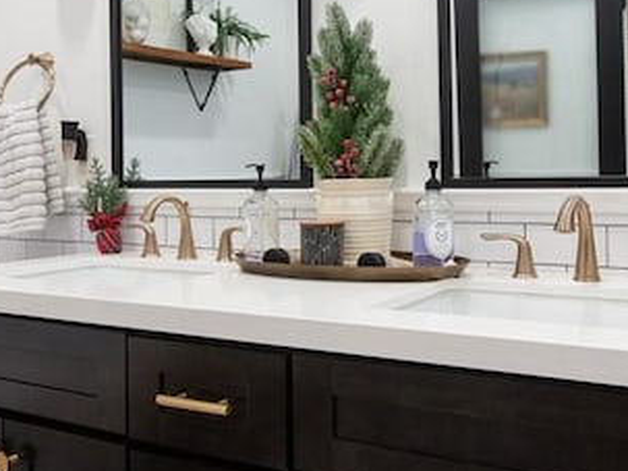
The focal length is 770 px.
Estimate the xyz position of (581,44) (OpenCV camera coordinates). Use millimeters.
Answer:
(522, -372, 1447)

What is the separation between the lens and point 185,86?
6.51 ft

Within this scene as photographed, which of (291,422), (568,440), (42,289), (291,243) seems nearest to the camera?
(568,440)

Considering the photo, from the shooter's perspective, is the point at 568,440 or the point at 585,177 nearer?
the point at 568,440

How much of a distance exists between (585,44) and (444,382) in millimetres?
801

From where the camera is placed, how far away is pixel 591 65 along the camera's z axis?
1440mm

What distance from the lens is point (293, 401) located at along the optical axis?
1.12 meters

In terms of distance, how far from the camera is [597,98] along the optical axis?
144 centimetres

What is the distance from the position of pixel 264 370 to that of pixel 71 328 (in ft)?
1.33

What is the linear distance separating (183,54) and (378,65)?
575 millimetres

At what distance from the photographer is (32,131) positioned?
2.12 meters

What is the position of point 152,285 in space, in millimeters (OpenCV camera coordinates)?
(-311, 94, 1536)

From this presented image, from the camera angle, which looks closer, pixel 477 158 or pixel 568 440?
pixel 568 440

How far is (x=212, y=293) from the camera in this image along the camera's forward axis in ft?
4.43

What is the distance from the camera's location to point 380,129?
160 centimetres

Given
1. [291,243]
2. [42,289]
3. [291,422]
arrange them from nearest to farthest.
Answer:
1. [291,422]
2. [42,289]
3. [291,243]

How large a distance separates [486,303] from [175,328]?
0.53 metres

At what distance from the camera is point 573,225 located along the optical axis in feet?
4.45

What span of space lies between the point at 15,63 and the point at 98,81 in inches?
13.9

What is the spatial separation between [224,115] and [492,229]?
747mm

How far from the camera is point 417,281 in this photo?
1414mm

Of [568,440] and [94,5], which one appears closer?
[568,440]

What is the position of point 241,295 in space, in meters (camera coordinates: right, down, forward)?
(-0.12, 0.10, 1.32)
